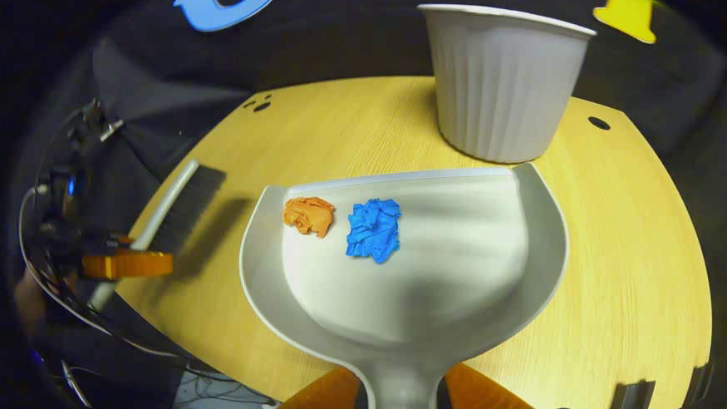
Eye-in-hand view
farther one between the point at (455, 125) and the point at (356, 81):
the point at (356, 81)
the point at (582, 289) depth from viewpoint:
160 mm
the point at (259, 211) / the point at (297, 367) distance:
147 mm
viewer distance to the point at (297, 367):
177 mm
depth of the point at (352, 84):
505 mm
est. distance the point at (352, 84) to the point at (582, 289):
546 mm
